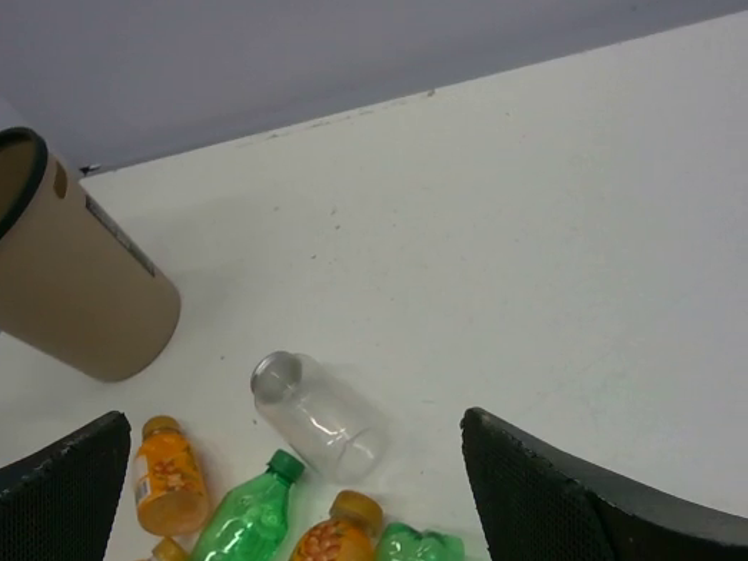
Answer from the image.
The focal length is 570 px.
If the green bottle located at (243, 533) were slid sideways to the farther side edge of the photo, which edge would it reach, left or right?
right

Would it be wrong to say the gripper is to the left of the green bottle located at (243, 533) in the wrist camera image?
yes

